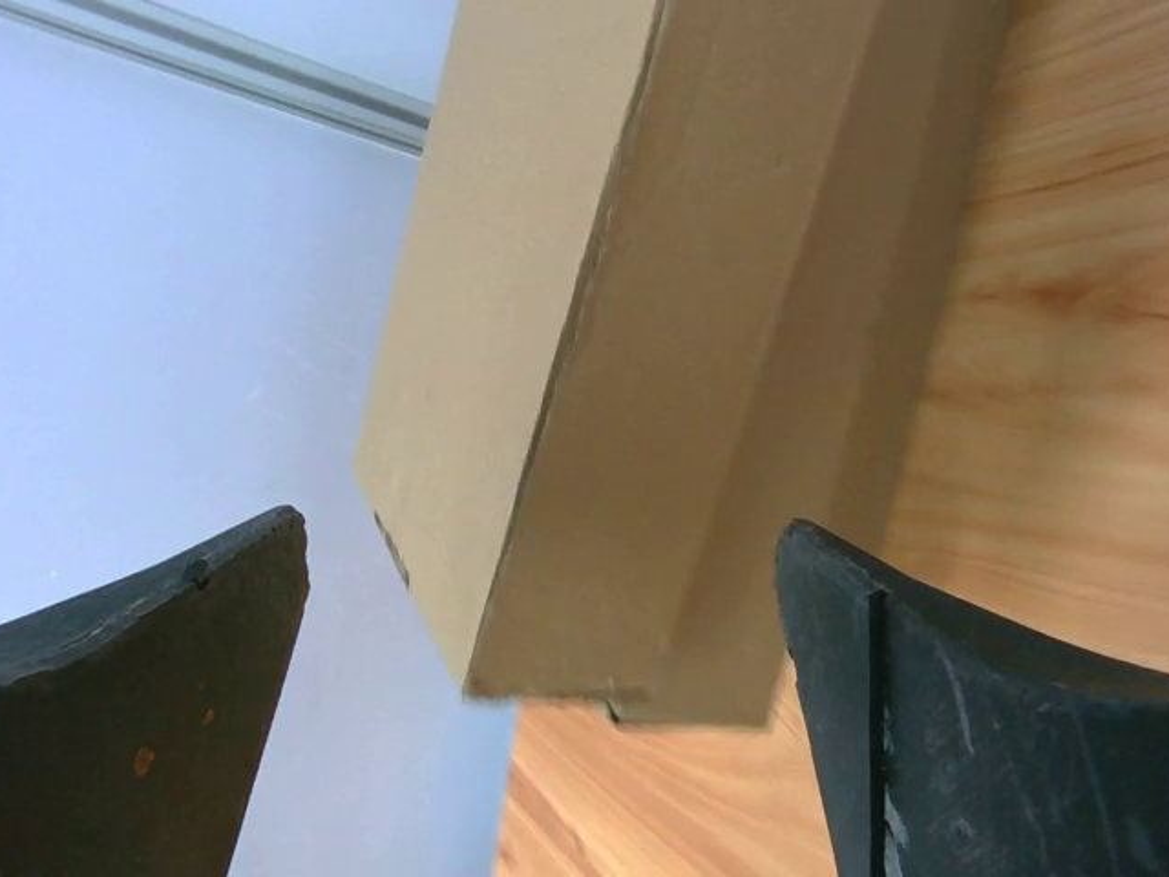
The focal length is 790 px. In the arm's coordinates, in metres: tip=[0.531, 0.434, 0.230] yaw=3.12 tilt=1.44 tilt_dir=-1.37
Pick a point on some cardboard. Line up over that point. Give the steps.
Cardboard: pixel (640, 136)
Where the gripper would land: (1106, 627)
Offset right in the picture ≈ 0.009 m (measured in the arm's xy plane; from this camera angle, the point appears left of the landing spot)
Offset up in the picture ≈ 0.102 m
Picture right, in the arm's axes = (cos(yaw), sin(yaw)) = (cos(3.12), sin(3.12)) = (-1.000, 0.022)
Picture up, in the arm's axes = (-sin(yaw), cos(yaw)) = (-0.022, -1.000)
Move = offset right × picture right + offset up × picture up = 0.009 × (-1.000, 0.022) + 0.102 × (-0.022, -1.000) = (-0.011, -0.102) m
New position = tip + move = (0.531, 0.434) + (-0.011, -0.102) = (0.520, 0.332) m
Length of the move = √((-0.011)² + (-0.102)²) = 0.103 m
Lined up before moving (within 0.02 m)? 0.103 ≥ 0.02, so no
